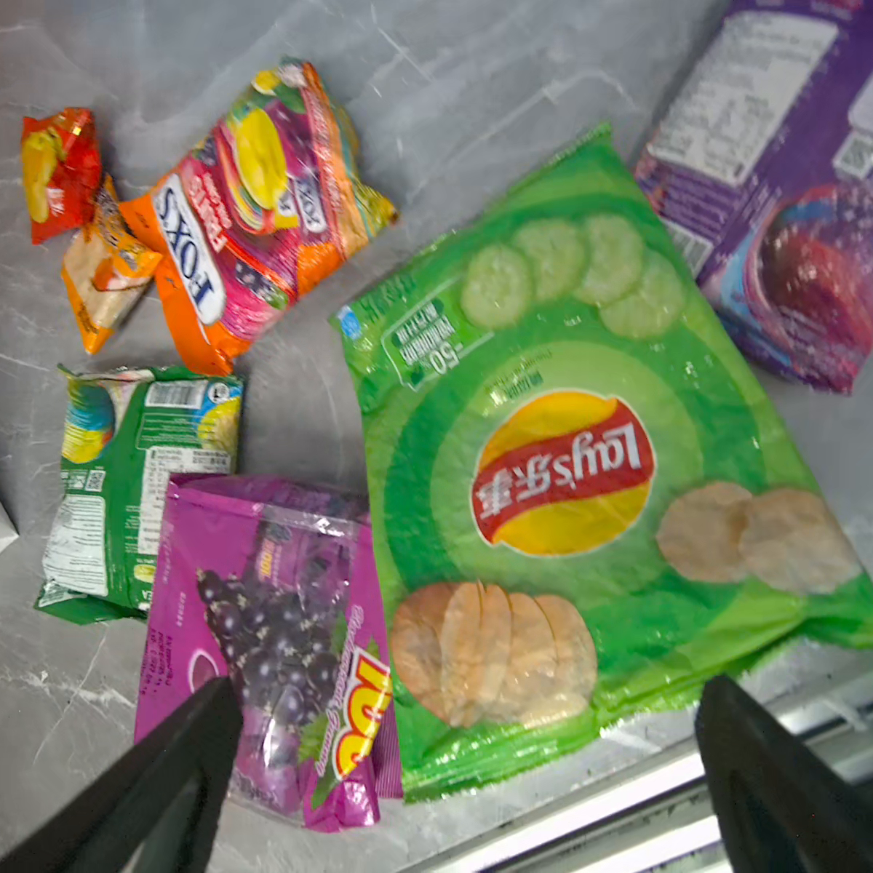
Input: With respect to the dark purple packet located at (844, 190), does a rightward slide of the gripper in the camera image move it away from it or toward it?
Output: Toward it
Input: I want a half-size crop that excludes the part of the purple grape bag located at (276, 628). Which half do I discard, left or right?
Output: Left
